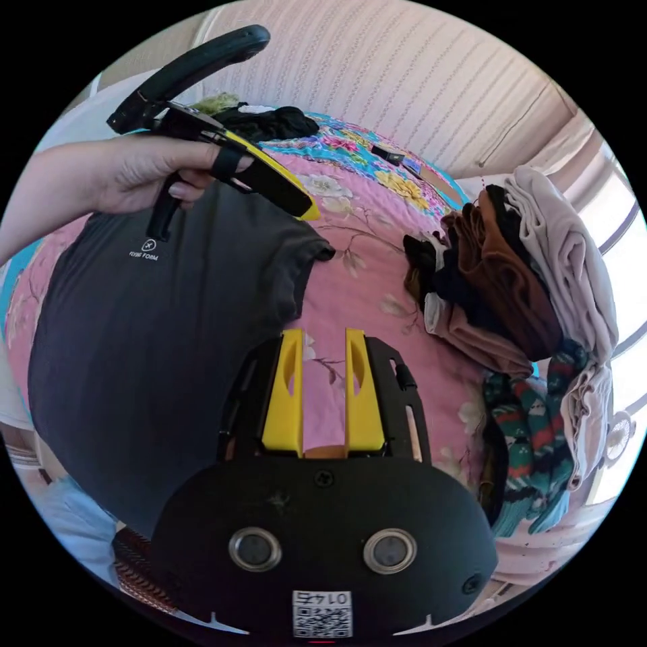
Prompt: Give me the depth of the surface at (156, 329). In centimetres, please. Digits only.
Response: 17.1

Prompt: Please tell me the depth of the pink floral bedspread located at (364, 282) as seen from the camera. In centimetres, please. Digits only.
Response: 28.7

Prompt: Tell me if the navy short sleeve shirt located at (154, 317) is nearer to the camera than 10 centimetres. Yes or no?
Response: no

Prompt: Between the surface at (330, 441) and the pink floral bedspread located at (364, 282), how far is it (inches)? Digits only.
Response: 9.0

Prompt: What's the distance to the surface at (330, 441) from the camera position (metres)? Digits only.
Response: 0.187

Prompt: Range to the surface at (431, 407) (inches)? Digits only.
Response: 9.3

